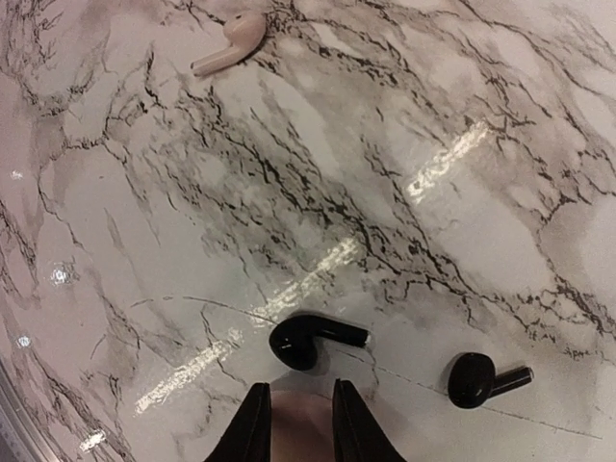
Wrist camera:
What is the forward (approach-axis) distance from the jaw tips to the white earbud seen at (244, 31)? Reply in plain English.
To be level with the white earbud seen at (244, 31), the gripper must still advance 5.7cm.

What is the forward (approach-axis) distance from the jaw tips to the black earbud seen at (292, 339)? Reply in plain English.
To be level with the black earbud seen at (292, 339), the gripper must still advance 1.4cm.

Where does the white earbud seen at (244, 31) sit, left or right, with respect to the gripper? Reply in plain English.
Measured against the claw, the white earbud seen at (244, 31) lies left.

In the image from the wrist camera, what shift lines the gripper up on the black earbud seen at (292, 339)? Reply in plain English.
The sideways and vertical offset from the gripper's axis to the black earbud seen at (292, 339) is 0.3cm left and 1.2cm up.

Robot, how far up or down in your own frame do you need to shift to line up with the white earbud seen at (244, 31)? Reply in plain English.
In the gripper's frame, the white earbud seen at (244, 31) sits relative to its pointing line, up or down, at 10.5cm up.

